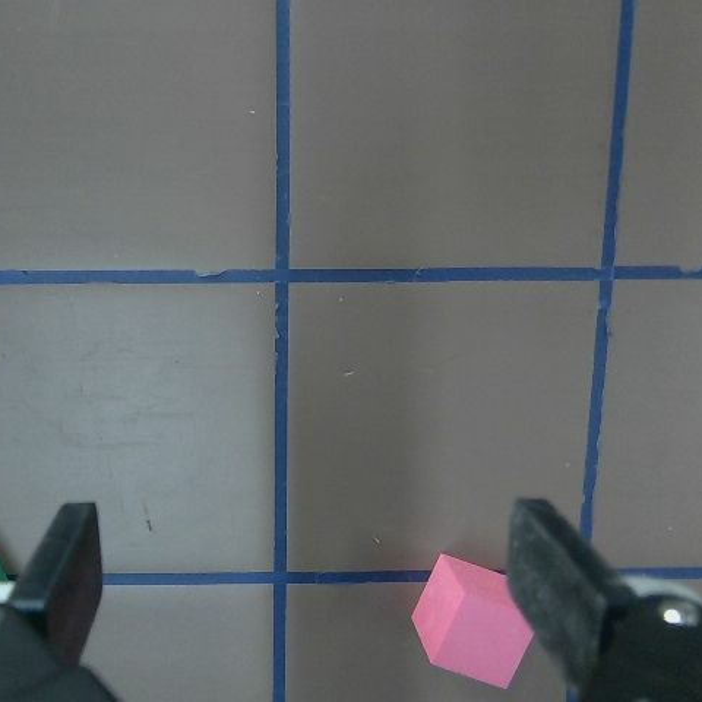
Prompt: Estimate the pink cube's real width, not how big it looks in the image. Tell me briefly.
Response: About 3.2 inches across.

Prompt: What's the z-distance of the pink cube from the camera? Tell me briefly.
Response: It's roughly 18.7 inches from the lens.

